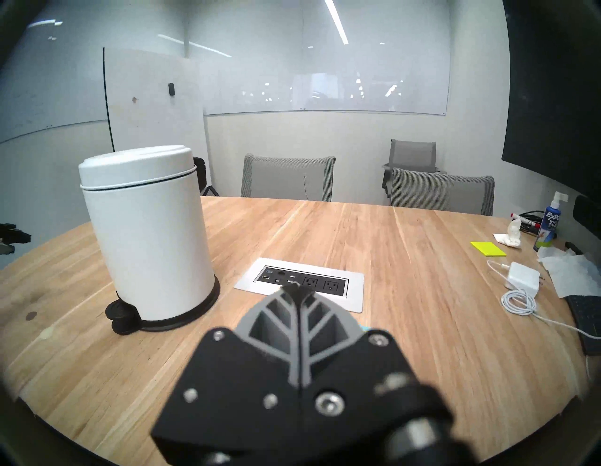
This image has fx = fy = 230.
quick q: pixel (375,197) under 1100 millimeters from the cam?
nope
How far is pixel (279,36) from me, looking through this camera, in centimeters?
roughly 220.5 centimeters
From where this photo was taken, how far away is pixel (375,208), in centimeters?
roughly 87.9 centimeters
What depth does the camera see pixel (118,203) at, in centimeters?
roughly 25.8 centimeters
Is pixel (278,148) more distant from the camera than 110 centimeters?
yep
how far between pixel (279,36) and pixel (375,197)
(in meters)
roughly 2.050 meters
